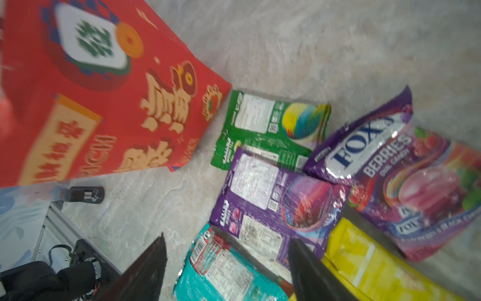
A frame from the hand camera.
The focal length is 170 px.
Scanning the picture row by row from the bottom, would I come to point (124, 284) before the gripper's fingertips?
yep
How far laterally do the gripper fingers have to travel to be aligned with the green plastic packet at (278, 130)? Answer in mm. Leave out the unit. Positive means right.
76
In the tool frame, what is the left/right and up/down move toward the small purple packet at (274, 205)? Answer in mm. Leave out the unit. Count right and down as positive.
[65, 75]
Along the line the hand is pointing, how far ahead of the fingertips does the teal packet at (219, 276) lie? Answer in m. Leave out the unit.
0.082
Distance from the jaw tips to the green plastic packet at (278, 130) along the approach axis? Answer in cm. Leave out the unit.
17.0
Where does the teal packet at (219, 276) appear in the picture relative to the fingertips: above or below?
below
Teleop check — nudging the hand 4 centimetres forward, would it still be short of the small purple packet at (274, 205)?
yep
